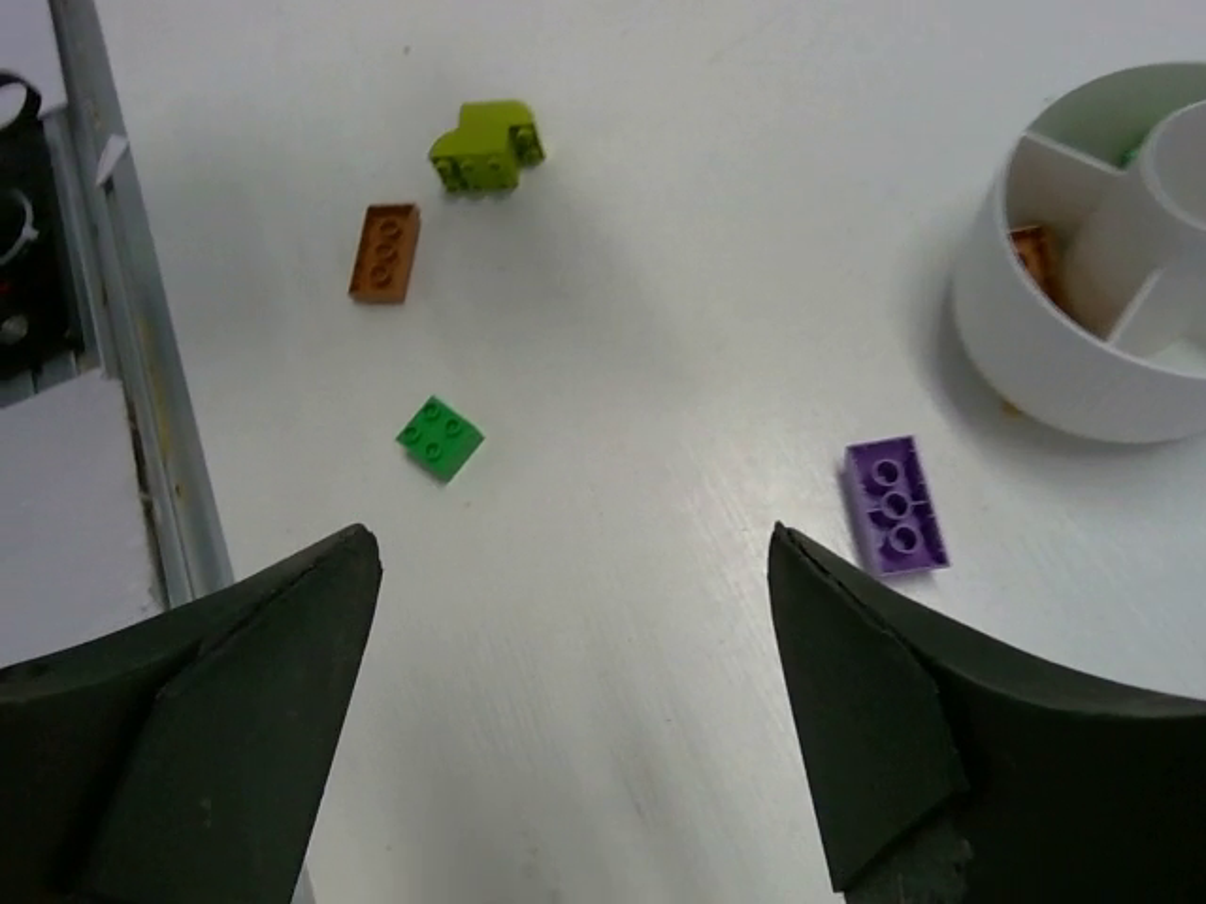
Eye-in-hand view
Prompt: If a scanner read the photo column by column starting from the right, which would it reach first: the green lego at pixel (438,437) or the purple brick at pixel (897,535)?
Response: The purple brick.

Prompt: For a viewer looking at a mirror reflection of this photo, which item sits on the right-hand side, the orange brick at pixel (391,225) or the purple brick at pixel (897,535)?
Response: The orange brick.

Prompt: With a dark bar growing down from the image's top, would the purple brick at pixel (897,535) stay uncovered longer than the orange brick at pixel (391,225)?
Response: Yes.

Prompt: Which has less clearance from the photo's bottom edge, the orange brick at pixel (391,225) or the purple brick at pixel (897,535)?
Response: The purple brick.

